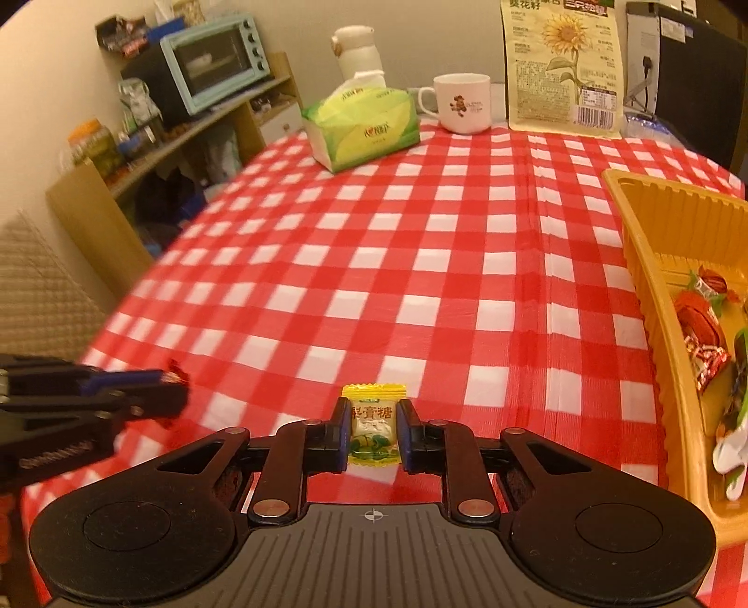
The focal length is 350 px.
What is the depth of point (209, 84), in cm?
86.3
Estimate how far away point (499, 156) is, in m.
0.39
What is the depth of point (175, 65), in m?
0.71
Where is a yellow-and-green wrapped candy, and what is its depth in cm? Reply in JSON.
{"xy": [374, 428], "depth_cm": 12.8}
